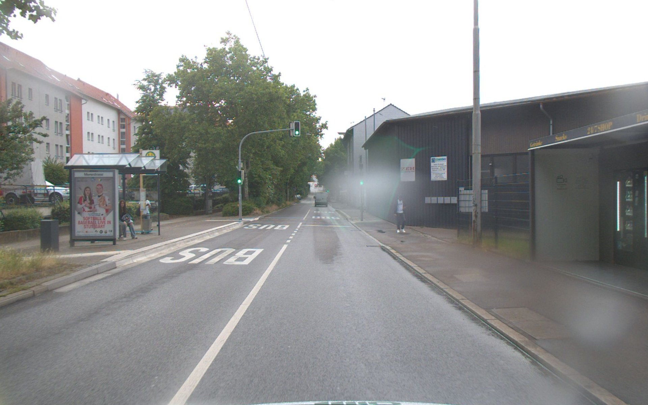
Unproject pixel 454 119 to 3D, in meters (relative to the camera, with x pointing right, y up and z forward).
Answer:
(6.56, 3.99, 28.51)

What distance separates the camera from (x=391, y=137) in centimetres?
3375

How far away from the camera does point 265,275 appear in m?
11.1

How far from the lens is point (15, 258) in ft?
31.0

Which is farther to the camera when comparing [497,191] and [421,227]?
[421,227]

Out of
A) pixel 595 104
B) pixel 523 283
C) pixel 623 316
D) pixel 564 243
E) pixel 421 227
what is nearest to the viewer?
pixel 623 316

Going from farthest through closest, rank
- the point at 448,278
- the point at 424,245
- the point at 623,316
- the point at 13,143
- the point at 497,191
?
the point at 13,143, the point at 424,245, the point at 497,191, the point at 448,278, the point at 623,316

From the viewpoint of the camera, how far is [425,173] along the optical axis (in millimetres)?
29939

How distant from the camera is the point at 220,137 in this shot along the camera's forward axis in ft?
141

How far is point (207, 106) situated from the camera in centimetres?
4427

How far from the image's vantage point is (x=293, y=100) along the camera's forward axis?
50.0 m

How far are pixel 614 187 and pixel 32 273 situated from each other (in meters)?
11.3

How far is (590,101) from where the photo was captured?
2392 cm

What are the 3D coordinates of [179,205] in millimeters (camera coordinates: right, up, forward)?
(-13360, -483, 48462)

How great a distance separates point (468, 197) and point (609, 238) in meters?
6.98

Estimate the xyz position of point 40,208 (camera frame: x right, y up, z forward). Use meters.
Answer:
(-13.24, -0.41, 25.00)

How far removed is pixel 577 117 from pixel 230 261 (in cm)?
1810

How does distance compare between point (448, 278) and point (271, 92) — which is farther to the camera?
point (271, 92)

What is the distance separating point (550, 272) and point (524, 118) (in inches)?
673

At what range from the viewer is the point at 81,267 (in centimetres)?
1075

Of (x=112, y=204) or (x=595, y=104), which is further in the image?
(x=595, y=104)

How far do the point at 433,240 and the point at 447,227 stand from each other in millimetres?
8616

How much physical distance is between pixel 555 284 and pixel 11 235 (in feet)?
62.0
